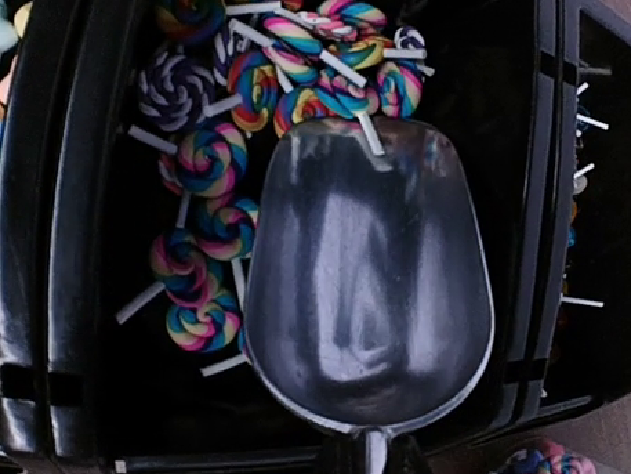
Need depth of the shiny metal scoop at pixel (370, 277) from the camera. Roughly is fine. Tell me briefly.
=> Around 12 cm.
Need depth of pixel (438, 288) from the camera. Roughly is fine. Tell me briefly.
=> Around 11 cm.
Need depth of pixel (420, 199) from the camera. Roughly is fine. Tell me briefly.
=> Around 13 cm.
Need depth of pixel (390, 344) from the camera. Roughly is fine. Tell me briefly.
=> Around 11 cm.
Need depth of pixel (482, 6) from the camera. Roughly is fine. Tell me briefly.
=> Around 14 cm.
Need depth of pixel (624, 104) from the camera. Roughly is fine. Tell me briefly.
=> Around 19 cm.
Say which is more distant from the camera: pixel (517, 254) or pixel (202, 96). Tell me briefly.
=> Pixel (202, 96) is farther.
How far off is the shiny metal scoop at pixel (370, 277) from pixel (202, 96)? Roughly is fine. Tell me briefly.
=> Roughly 8 cm in a straight line.
